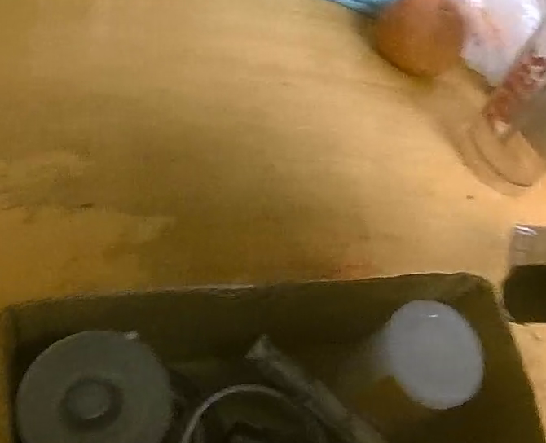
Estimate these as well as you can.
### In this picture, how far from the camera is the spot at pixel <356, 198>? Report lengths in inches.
16.0 inches

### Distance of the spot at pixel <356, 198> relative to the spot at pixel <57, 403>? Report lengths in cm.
25.7 centimeters

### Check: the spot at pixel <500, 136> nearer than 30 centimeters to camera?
nope

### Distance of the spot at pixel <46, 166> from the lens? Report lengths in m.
0.340 meters

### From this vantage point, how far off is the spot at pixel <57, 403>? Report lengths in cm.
20.2 centimeters

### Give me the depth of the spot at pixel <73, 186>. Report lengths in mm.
338 millimeters

